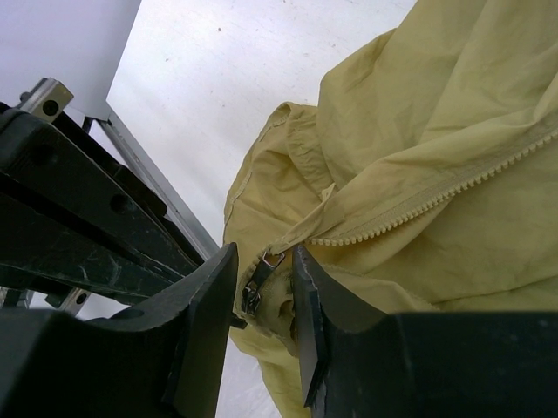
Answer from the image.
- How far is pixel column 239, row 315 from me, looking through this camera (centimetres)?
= 16.3
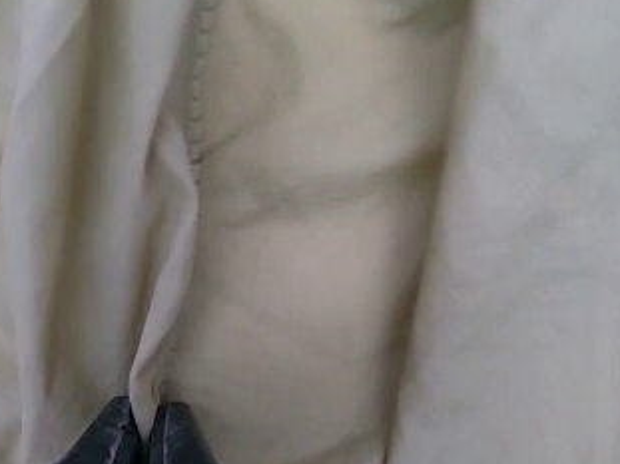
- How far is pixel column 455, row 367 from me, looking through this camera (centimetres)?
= 12.9
